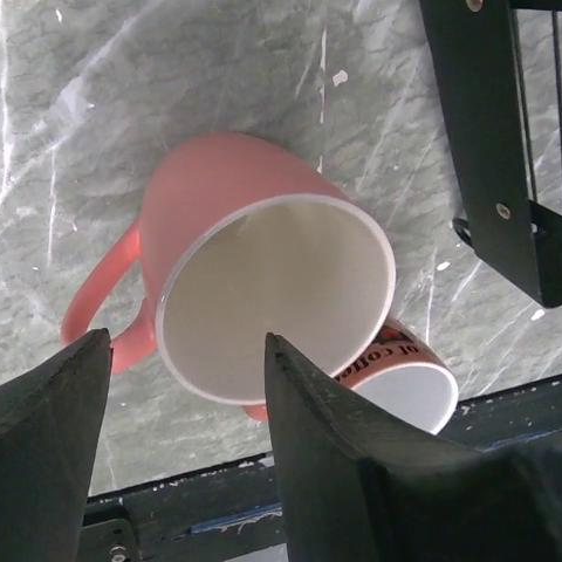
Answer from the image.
**How far off is the mug located at column 265, row 256 from the hand's fingertips?**
about 0.092 m

